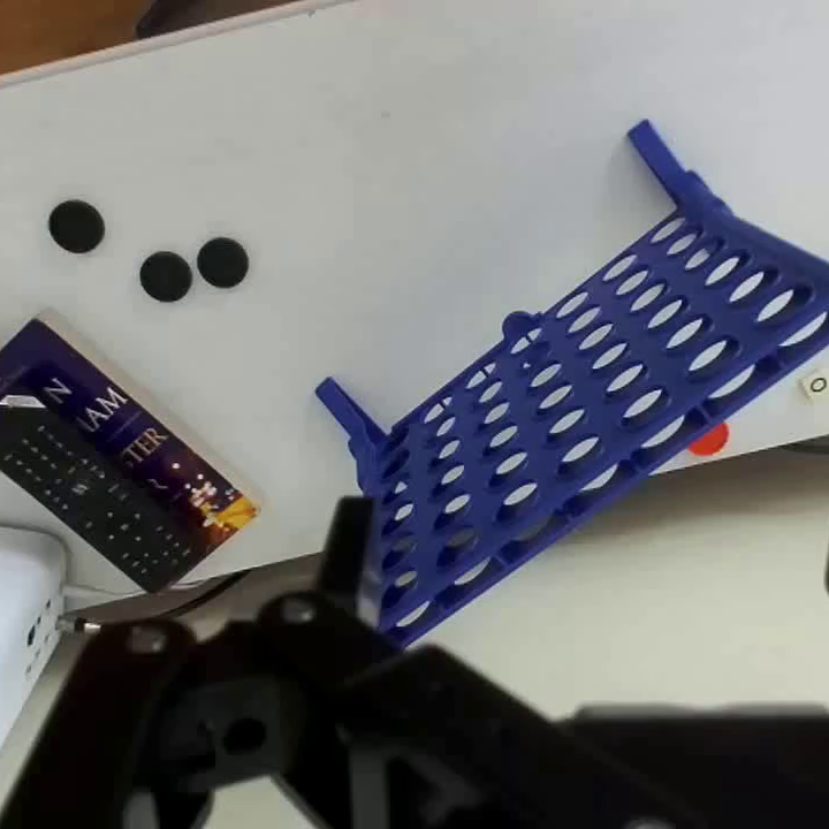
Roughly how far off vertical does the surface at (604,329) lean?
About 0°
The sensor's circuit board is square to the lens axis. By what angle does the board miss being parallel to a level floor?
About 24°
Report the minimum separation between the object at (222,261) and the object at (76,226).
About 5.8 cm
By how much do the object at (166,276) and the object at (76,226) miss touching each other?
About 2.9 cm
